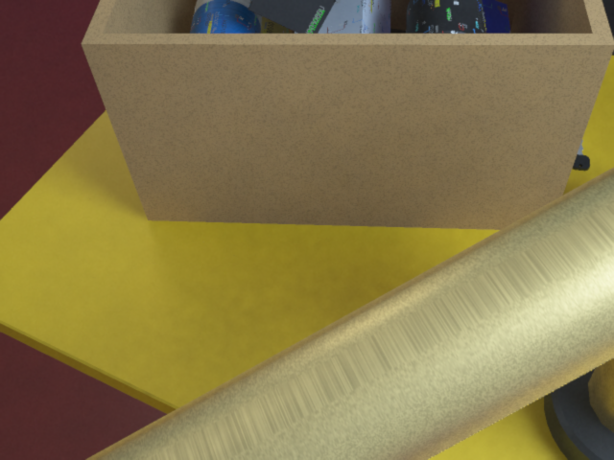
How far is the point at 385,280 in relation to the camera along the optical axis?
2.163ft

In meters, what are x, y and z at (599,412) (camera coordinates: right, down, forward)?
(0.218, 0.137, 0.527)

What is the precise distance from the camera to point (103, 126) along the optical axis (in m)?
0.812

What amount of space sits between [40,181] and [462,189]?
447mm

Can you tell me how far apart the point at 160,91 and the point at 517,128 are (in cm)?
29.6

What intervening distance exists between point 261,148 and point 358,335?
1.120 ft

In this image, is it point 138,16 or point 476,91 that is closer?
point 476,91

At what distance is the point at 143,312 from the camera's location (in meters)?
0.653

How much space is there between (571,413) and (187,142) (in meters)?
0.386

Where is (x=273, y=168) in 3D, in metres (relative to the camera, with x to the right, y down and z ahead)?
(-0.030, -0.056, 0.643)

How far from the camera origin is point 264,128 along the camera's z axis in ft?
1.983

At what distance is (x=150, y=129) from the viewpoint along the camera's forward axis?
616 mm

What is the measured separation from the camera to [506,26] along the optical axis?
0.727 meters

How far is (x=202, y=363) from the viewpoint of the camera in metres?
0.617

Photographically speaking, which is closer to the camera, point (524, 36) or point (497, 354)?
point (497, 354)

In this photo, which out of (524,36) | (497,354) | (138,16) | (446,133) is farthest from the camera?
(138,16)

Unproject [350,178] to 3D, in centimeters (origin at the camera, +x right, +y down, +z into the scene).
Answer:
(4.0, -4.7, 64.6)

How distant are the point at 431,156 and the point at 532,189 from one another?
4.03 inches

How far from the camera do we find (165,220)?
71.9 cm

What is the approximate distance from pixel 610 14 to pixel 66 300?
96.8 cm

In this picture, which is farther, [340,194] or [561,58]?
[340,194]

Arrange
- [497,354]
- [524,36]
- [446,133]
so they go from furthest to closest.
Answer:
[446,133] > [524,36] > [497,354]

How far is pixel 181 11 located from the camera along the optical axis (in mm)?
775
